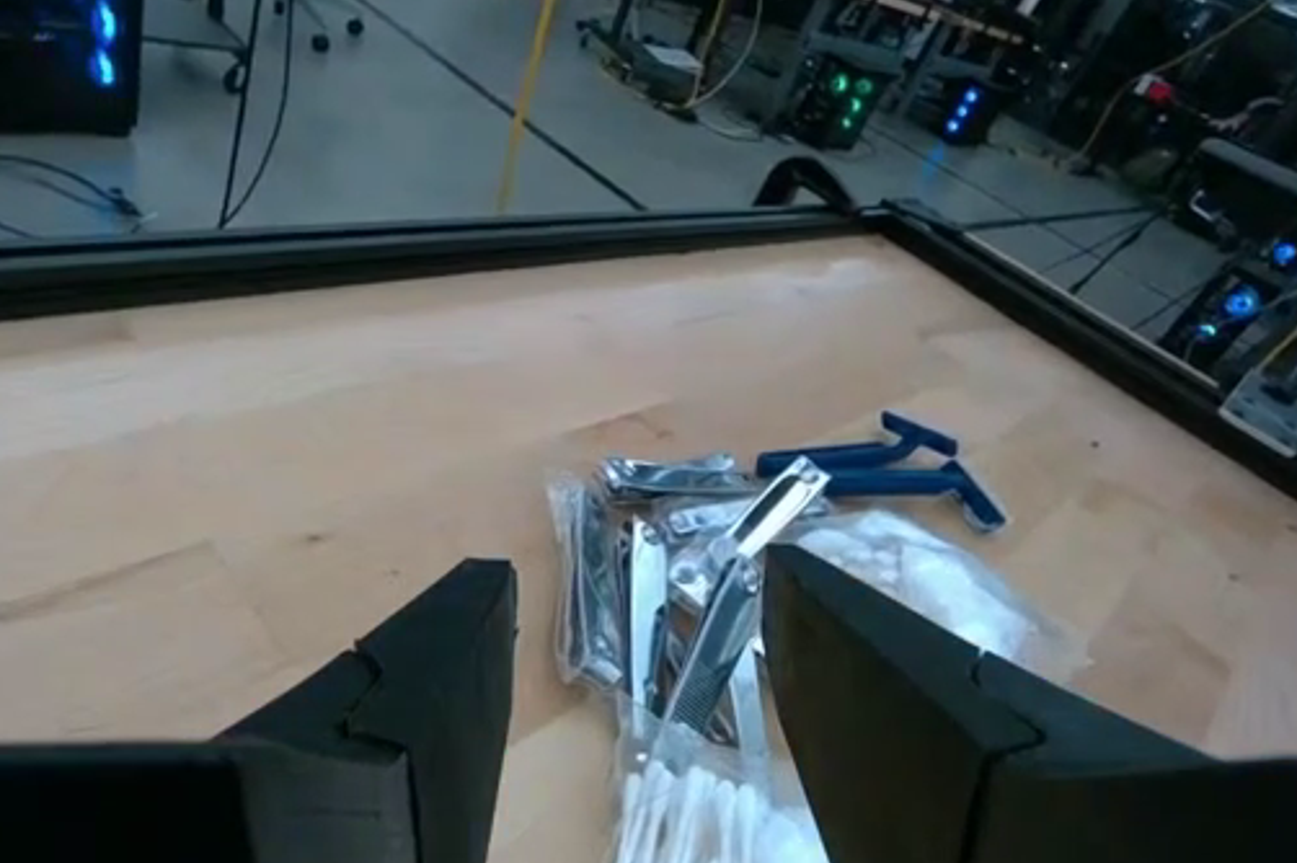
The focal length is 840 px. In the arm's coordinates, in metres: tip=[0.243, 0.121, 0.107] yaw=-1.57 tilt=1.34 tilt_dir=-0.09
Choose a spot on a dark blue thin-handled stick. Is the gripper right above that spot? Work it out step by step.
Dark blue thin-handled stick: at (897, 481)
Going straight down, the gripper lands: below the picture
Offset right in the picture: about 0.184 m
Offset up in the picture: about 0.212 m
Picture right, in the arm's axes = (cos(yaw), sin(yaw)) = (cos(-1.57), sin(-1.57)) = (0.001, -1.000)
Picture up, in the arm's axes = (-sin(yaw), cos(yaw)) = (1.000, 0.001)
Move = offset right * picture right + offset up * picture up = 0.184 * (0.001, -1.000) + 0.212 * (1.000, 0.001) = (0.212, -0.184) m
Target = tip + move = (0.243, 0.121) + (0.212, -0.184) = (0.455, -0.063) m
Distance to move = sqrt(0.212^2 + (-0.184)^2) = 0.281 m
Lined up (within 0.02 m)? 0.281 >= 0.02, so no
